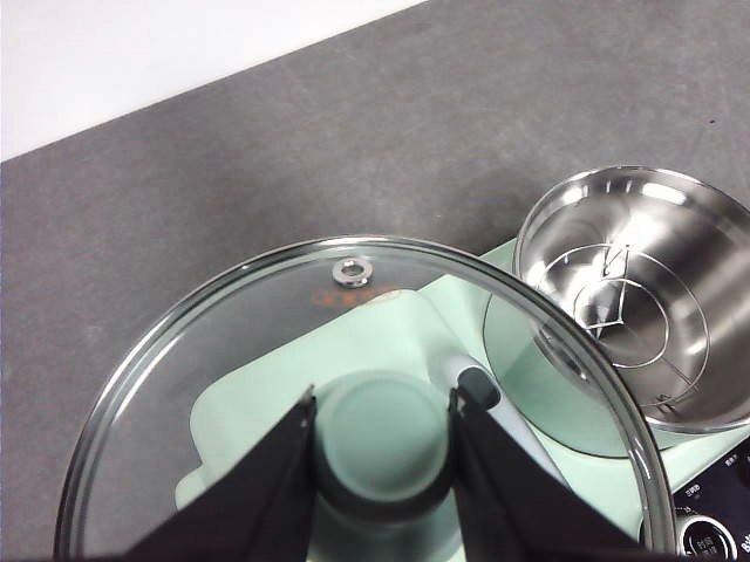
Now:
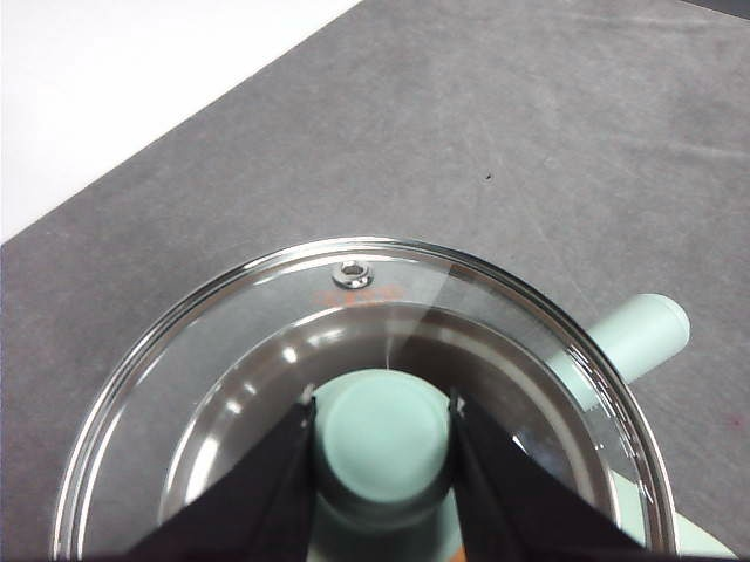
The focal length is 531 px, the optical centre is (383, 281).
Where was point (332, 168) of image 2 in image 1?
[577, 70]
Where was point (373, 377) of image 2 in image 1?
moved
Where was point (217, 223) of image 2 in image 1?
[473, 87]
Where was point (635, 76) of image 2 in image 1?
out of view
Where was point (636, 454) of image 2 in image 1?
moved
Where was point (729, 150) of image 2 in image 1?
out of view
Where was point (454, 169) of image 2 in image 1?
[683, 104]
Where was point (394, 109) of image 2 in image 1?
[643, 35]
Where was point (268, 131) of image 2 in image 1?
[528, 21]
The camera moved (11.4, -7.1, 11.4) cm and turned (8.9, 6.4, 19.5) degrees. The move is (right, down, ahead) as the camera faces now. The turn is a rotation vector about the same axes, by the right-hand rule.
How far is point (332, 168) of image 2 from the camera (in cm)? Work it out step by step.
Same point in image 1: (577, 70)
Lens distortion: small
Corrected for the turn = (577, 70) rotated by (-8.9, -6.4, -19.5) degrees = (444, 125)
Parallax in x = 444 - 332 = 112 px
Pixels from centre = 444 - 383 = 61 px
Depth = (focal length * move right - pixels from centre * move ahead) / parallax = (531 * 11.4 - 61 * 11.4) / 112 = (6053.4 - 695.4) / 112 = 5358 / 112 = 47.8 cm
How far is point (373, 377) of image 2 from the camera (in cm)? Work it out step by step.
Same point in image 1: it moved, so can't triangulate
Depth ≈ 11.5 cm
